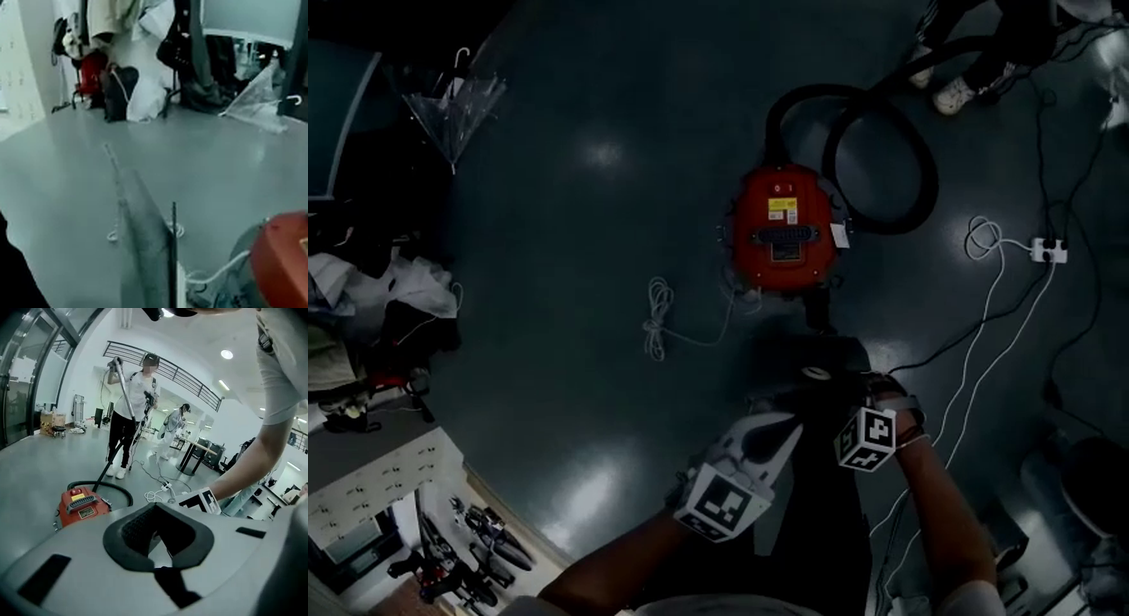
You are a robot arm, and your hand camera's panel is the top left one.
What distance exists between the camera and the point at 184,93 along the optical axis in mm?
2074

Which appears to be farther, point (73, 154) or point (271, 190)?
point (73, 154)

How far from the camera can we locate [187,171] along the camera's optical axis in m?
1.220

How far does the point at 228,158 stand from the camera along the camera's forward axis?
133.6cm

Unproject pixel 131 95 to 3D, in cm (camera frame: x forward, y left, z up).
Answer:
(186.3, 18.5, 48.1)

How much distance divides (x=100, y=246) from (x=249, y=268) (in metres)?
0.657

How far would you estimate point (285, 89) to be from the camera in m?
1.999

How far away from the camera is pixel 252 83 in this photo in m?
1.858

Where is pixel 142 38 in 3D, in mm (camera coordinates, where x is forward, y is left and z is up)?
(1867, 101, 972)

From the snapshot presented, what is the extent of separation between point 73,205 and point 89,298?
515 millimetres

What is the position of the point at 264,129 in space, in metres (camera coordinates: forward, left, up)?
(1.739, -0.893, 0.244)

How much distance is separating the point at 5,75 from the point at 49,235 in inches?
107.02

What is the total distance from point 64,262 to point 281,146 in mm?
1559

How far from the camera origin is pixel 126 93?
1852mm

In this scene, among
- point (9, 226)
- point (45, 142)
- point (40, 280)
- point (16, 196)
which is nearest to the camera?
point (40, 280)

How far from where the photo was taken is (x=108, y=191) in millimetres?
1104

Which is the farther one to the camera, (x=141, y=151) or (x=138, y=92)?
(x=138, y=92)

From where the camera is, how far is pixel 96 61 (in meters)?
2.151

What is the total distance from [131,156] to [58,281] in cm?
87.1

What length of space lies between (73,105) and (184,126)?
130.7cm

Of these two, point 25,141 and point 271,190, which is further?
point 25,141

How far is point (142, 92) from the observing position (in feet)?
6.151

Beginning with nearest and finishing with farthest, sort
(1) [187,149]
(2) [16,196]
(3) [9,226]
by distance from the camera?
(3) [9,226] < (2) [16,196] < (1) [187,149]
